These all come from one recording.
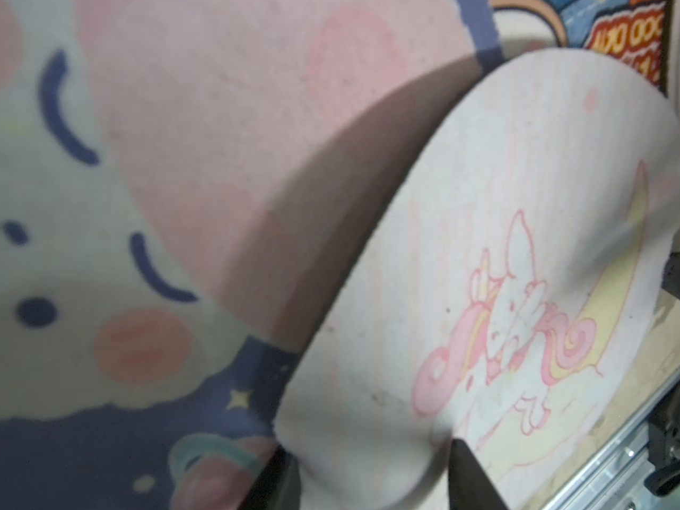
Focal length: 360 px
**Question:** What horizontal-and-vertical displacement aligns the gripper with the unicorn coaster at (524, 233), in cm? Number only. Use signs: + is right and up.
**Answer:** +3.6, +5.1

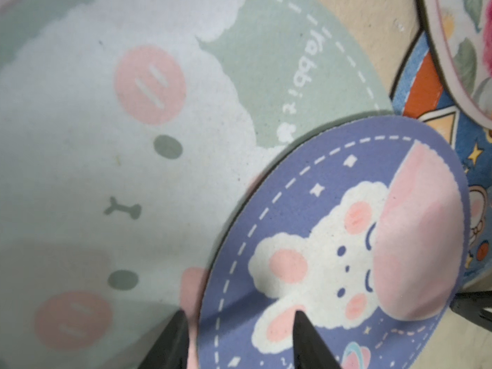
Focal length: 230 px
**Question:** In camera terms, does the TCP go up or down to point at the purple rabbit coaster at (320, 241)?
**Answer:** up

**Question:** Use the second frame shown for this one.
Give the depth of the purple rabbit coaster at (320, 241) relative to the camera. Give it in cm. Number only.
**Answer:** 11.2

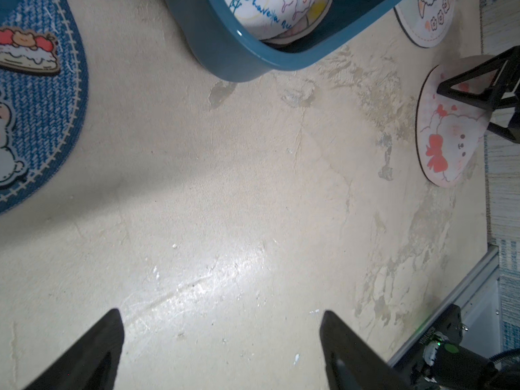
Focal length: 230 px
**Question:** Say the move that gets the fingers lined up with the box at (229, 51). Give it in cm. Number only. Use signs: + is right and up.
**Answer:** -0.1, +9.9

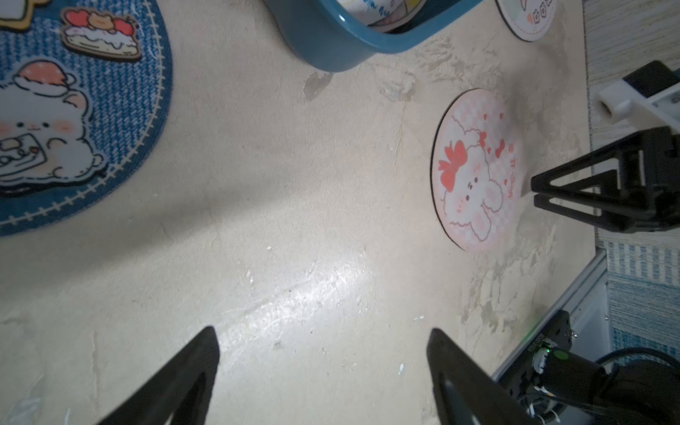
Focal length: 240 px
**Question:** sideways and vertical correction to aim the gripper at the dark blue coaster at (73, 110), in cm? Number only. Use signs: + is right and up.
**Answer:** -13.2, +7.5

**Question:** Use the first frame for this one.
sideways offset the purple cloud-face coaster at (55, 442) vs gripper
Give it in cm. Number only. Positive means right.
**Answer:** -6.4

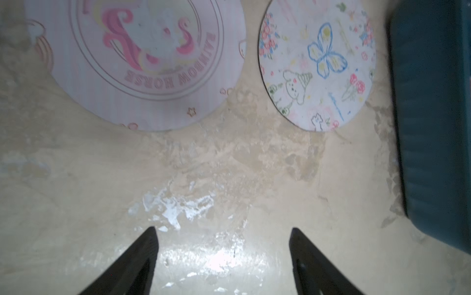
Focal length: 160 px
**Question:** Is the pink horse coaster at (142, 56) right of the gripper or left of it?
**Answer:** left

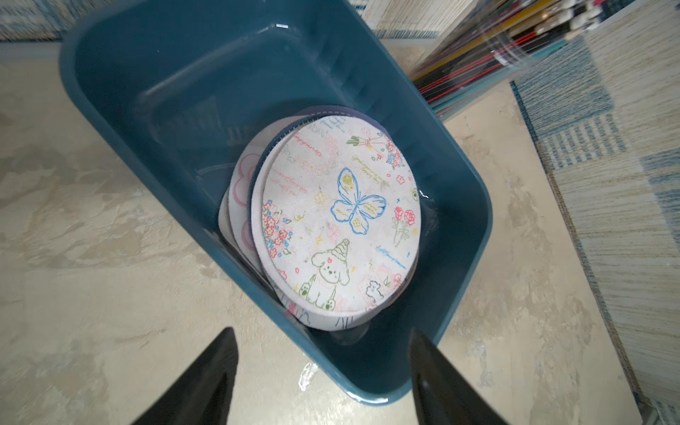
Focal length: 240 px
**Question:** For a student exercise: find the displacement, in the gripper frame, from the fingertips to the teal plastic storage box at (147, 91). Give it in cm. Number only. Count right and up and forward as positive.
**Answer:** -16.9, +7.9, +17.6

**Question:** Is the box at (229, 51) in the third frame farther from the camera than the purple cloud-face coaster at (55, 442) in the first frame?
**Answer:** yes

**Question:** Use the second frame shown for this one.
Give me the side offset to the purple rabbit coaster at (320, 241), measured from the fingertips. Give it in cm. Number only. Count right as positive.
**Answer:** +3.4

